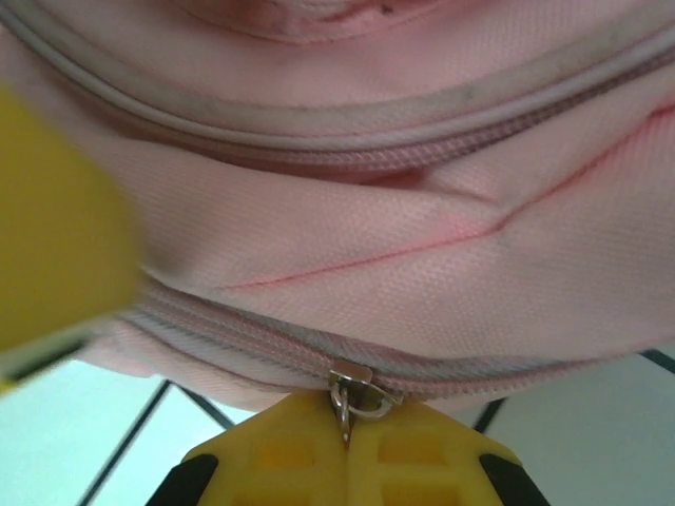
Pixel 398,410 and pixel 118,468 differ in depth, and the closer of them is pixel 398,410.
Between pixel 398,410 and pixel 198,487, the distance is 3.7 cm.
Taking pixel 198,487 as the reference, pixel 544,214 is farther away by 2.3 cm.
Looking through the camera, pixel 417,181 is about 8.8 cm away.
